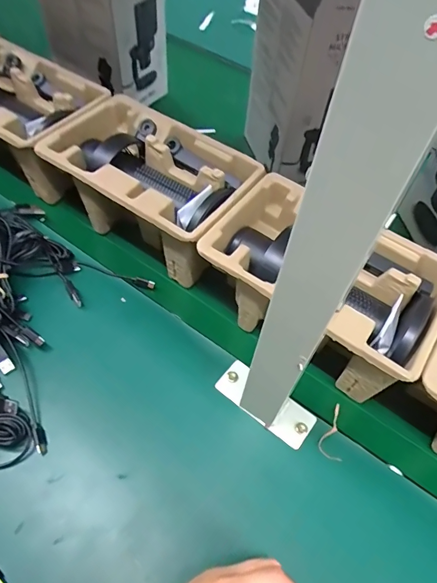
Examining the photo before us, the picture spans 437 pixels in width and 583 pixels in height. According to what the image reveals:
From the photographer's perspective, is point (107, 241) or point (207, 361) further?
point (107, 241)

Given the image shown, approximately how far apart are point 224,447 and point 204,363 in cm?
8.7

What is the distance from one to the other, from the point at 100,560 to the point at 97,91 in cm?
53.3

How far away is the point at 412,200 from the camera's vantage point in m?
0.572

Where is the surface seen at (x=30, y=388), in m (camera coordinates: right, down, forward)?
(-0.188, 0.097, 0.416)

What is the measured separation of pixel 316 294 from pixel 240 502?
24.4cm

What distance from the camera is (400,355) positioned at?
35.8 centimetres

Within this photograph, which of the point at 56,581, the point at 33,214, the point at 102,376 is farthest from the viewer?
the point at 33,214

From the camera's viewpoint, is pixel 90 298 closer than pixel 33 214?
Yes

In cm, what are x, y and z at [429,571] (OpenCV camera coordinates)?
(18.7, 24.6, 36.6)

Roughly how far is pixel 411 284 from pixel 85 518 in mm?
362

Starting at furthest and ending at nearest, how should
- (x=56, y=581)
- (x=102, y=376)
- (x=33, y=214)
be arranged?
(x=33, y=214) > (x=102, y=376) > (x=56, y=581)

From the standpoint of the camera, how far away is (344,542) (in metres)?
0.378

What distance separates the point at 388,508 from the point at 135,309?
327mm

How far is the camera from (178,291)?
0.504 m

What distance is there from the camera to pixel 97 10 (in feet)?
1.746

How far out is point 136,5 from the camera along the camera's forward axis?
0.574m

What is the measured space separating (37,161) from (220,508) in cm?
42.1

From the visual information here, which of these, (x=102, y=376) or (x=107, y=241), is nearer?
(x=102, y=376)

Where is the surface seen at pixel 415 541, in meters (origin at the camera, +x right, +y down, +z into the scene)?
(0.179, 0.227, 0.377)

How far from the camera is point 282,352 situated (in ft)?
0.864

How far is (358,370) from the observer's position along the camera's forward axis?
15.43 inches

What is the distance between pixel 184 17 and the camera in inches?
32.77
